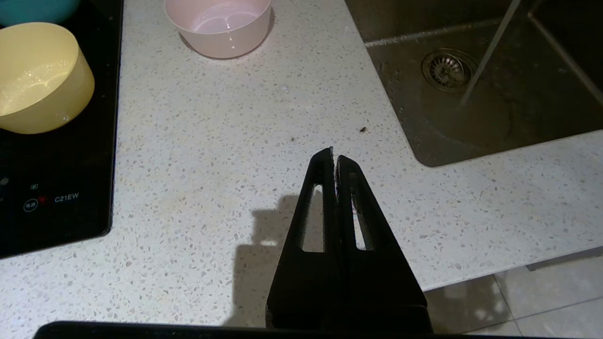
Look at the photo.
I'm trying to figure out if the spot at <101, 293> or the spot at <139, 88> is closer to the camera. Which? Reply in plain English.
Of the spot at <101, 293> and the spot at <139, 88>, the one in front from the camera's view is the spot at <101, 293>.
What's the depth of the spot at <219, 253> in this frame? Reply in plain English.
Measured from the camera, the spot at <219, 253> is 27.3 centimetres away.
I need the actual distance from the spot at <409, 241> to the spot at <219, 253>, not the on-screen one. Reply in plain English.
The estimated distance from the spot at <219, 253> to the spot at <409, 241> is 16.8 centimetres.
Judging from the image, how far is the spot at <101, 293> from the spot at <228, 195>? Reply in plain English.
A straight line from the spot at <101, 293> to the spot at <228, 195> would be 13.6 centimetres long.
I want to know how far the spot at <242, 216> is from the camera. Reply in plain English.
The image puts the spot at <242, 216> at a depth of 28.7 centimetres.
